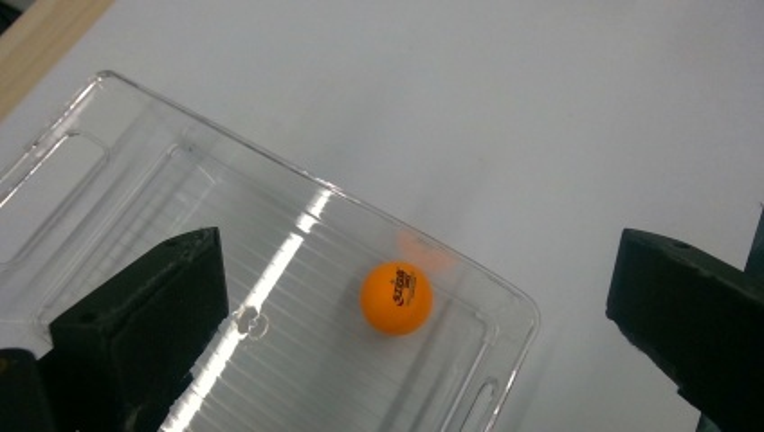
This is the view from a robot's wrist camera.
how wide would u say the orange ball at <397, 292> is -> 3.7 cm
